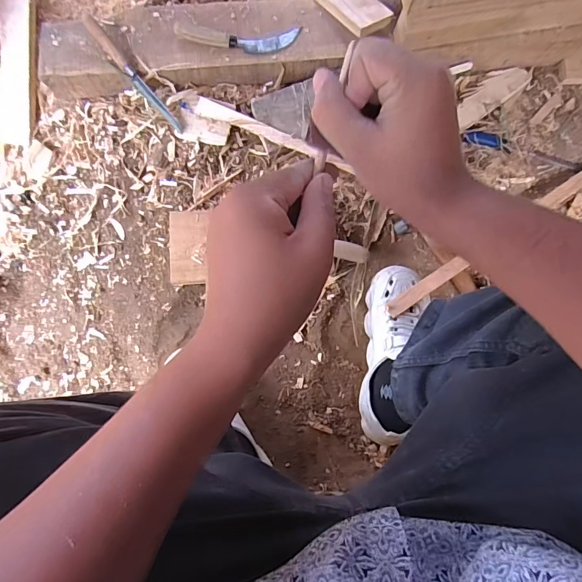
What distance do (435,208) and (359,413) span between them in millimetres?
499

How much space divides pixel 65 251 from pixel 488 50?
2.803 feet

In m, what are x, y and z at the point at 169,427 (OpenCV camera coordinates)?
(-0.061, 0.069, 0.207)

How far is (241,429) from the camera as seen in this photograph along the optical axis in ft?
2.007

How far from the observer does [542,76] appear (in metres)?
0.794

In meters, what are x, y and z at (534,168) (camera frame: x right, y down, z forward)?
(0.451, -0.228, 0.758)

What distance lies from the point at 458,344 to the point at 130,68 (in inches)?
26.55

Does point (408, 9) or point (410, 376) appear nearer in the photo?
point (410, 376)

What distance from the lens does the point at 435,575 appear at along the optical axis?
0.916 ft

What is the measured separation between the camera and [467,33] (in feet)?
2.274

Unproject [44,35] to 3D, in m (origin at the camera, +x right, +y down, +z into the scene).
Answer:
(-0.435, -0.451, 0.723)

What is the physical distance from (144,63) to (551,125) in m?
0.752

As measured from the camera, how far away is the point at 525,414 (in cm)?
32.5

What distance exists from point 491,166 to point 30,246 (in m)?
0.859

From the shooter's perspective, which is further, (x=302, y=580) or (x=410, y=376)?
(x=410, y=376)

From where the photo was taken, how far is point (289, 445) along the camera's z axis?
673 millimetres

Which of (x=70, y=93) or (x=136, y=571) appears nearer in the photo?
(x=136, y=571)

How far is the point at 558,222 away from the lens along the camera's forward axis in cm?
24.6

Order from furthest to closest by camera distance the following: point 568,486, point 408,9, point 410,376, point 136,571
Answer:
point 408,9 → point 410,376 → point 568,486 → point 136,571

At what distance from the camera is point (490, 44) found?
72.9 centimetres

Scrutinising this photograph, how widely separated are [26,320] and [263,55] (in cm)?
65.8

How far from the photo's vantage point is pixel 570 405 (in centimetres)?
30.7

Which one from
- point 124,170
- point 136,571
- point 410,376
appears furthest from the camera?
point 124,170
